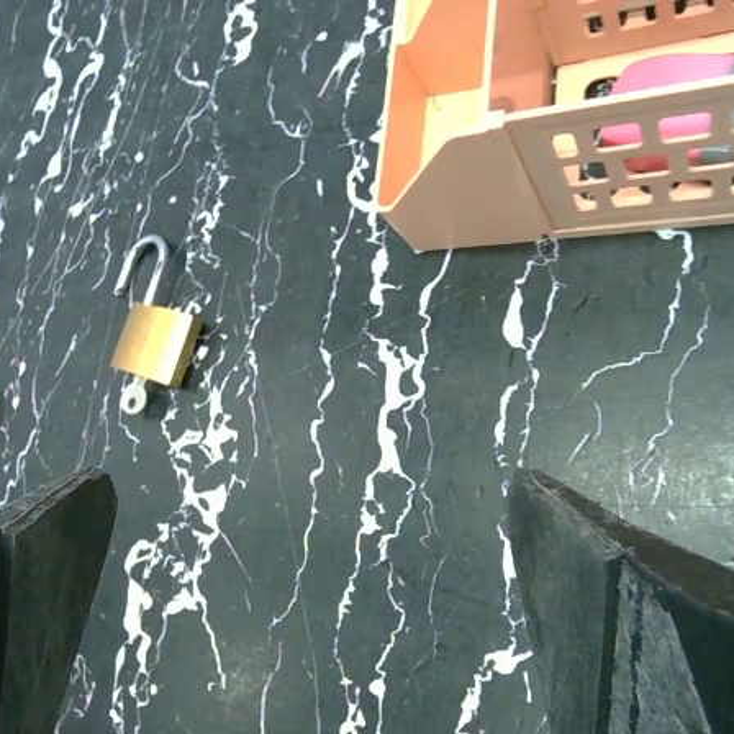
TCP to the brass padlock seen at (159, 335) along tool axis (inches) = 7.5
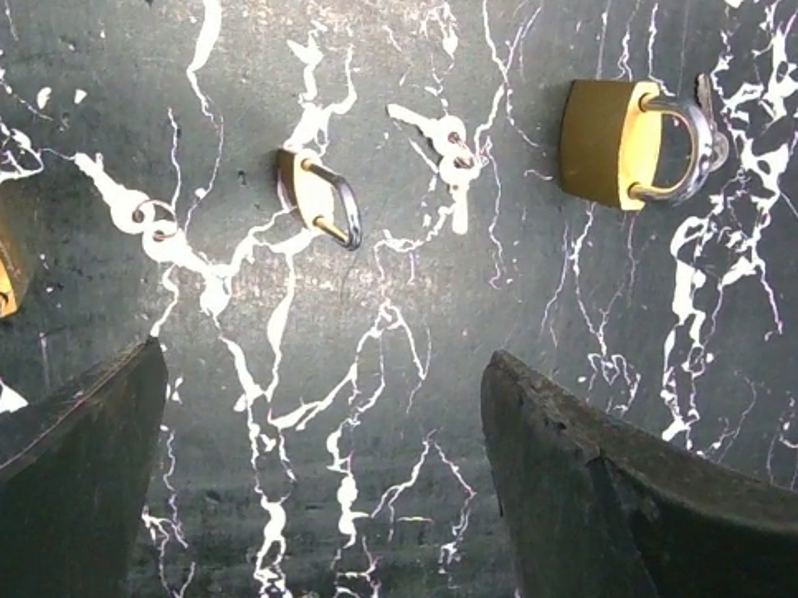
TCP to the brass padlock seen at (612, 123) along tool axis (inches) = 5.2
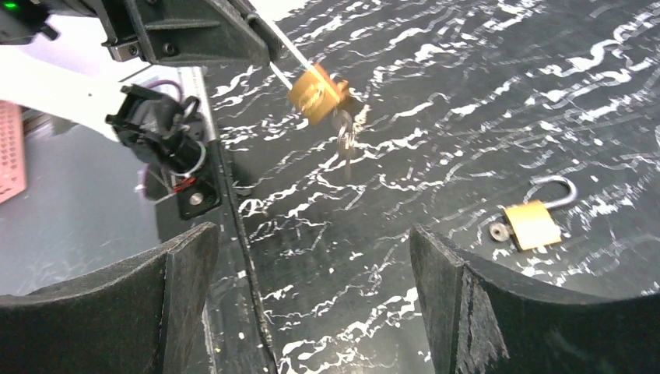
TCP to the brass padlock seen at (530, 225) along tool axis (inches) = 4.5
